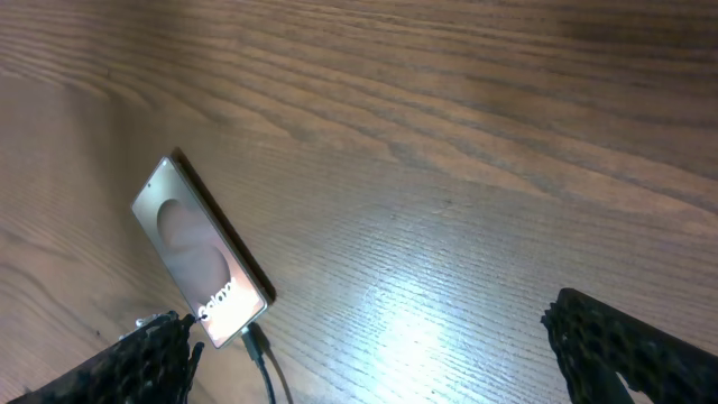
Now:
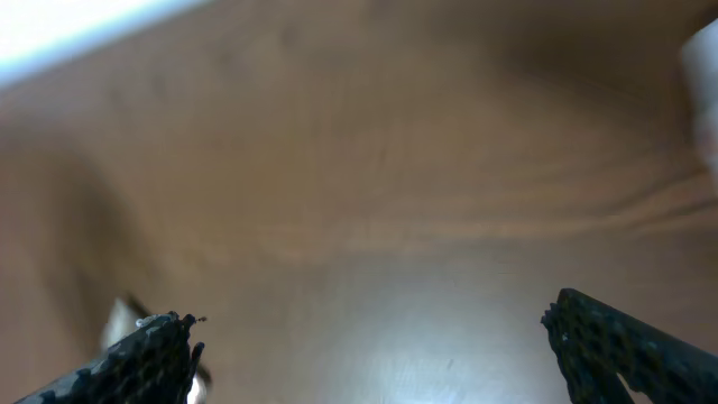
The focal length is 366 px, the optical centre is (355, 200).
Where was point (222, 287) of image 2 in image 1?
[323, 191]
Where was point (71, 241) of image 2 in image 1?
[111, 60]
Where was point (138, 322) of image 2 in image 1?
[189, 199]
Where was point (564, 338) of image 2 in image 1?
on the gripper
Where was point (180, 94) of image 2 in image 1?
out of view
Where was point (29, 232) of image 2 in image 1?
[57, 32]
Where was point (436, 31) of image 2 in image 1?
out of view
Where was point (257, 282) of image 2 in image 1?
[383, 201]
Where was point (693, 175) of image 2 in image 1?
out of view
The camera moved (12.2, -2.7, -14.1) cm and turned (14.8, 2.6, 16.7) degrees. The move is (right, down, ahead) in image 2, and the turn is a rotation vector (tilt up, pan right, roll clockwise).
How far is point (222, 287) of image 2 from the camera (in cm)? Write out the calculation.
Same point in image 1: (323, 191)
Lens distortion: small
Without the rotation = (323, 191) rotated by (-14.8, -2.6, -16.7) degrees = (318, 299)
Shift in x = 318 − 222 = 96 px
Pixels from centre = 318 − 355 = -37 px
Depth = (focal length × move right − pixels from centre × move ahead) ÷ shift = (366 × 12.2 − (-37) × (-14.1)) ÷ 96 = (4465.2 − 521.7) ÷ 96 = 3943.5 ÷ 96 = 41.1 cm
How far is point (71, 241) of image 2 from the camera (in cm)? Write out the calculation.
Same point in image 1: (111, 60)
Lens distortion: small
Without the rotation = (111, 60) rotated by (-14.8, -2.6, -16.7) degrees = (80, 233)
Shift in x = 80 − 71 = 9 px, too small to triangulate
Depth by eye ≈ 50.5 cm
